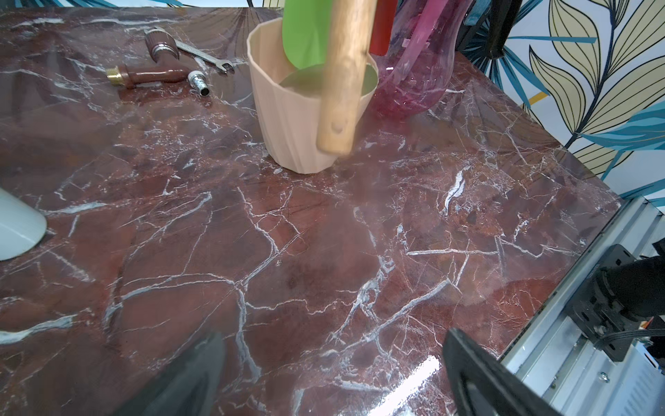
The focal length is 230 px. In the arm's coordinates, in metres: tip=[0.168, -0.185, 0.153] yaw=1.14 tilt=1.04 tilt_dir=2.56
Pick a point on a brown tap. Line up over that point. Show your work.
Brown tap: at (171, 71)
Going straight down, the gripper lands at: (290, 351)
Error right in the image ≈ -0.199 m
Error up in the image ≈ 0.318 m
Image right, in the arm's axes = (cos(yaw), sin(yaw)) = (cos(1.14), sin(1.14)) = (0.418, 0.909)
Image up, in the arm's axes = (-sin(yaw), cos(yaw)) = (-0.909, 0.418)
Move = error right × image right + error up × image up = -0.199 × (0.418, 0.909) + 0.318 × (-0.909, 0.418) = (-0.372, -0.048) m
New position = tip + move = (0.168, -0.185) + (-0.372, -0.048) = (-0.204, -0.233) m
Length of the move = √((-0.372)² + (-0.048)²) = 0.375 m
Lined up before moving (within 0.02 m)? 0.375 ≥ 0.02, so no
